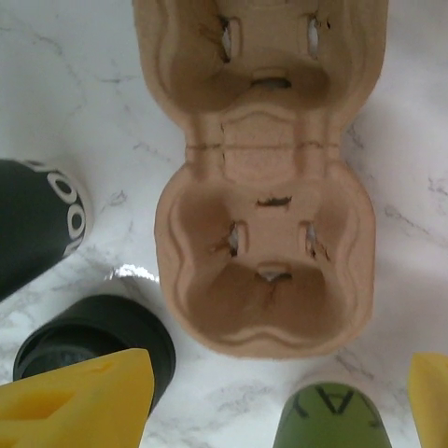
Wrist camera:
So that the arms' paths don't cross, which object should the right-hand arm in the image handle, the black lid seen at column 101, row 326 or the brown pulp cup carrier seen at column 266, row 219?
The brown pulp cup carrier
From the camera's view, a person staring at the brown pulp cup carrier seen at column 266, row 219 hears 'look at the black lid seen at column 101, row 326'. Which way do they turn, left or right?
Left
